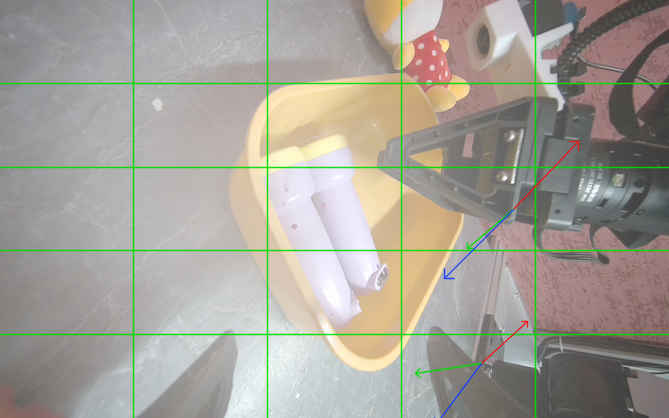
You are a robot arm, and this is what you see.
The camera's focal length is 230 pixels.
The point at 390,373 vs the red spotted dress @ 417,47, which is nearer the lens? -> point at 390,373
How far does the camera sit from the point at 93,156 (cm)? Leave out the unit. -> 11.9
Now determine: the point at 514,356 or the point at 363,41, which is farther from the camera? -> point at 514,356
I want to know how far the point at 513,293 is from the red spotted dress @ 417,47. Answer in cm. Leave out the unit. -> 54.4
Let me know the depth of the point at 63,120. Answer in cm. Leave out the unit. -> 11.4
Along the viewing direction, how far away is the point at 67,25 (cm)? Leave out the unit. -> 12.2
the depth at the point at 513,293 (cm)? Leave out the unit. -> 54.4
